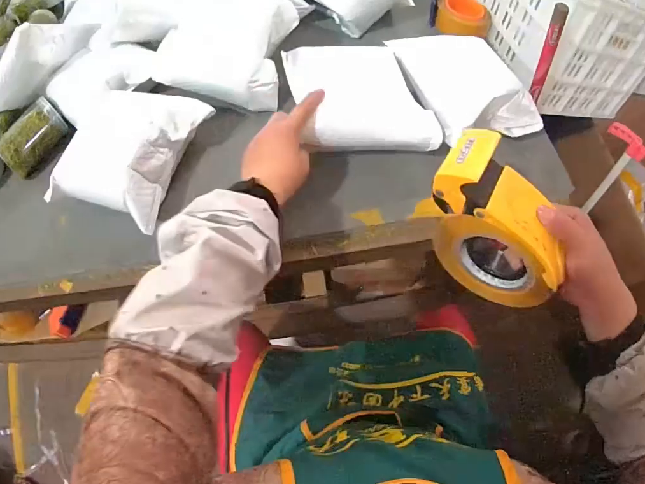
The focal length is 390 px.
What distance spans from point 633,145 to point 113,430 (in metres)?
0.86

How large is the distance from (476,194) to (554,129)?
2.389 feet

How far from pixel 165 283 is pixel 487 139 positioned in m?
0.29

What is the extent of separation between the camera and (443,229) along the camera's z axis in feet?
1.27

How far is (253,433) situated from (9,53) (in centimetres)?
71.1

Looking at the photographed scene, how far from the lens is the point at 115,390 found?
0.22 m

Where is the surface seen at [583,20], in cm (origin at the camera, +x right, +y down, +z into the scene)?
(41.8, -35.1, 44.4)

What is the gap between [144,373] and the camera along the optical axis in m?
0.25

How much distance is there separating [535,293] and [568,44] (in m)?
0.46

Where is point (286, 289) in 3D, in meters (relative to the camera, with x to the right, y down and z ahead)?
(-0.093, 0.122, 1.006)

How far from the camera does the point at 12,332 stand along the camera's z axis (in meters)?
0.75

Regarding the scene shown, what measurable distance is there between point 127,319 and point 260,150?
0.778 ft

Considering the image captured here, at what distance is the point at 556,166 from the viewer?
1.800 ft

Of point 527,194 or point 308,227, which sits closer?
point 527,194

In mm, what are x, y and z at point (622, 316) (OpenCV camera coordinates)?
(294, 74, 294)

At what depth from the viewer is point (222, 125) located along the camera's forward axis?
0.55 metres

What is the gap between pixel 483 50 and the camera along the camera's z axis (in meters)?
0.51

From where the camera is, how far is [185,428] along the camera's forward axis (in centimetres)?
23.3

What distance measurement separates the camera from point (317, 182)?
52.6 centimetres
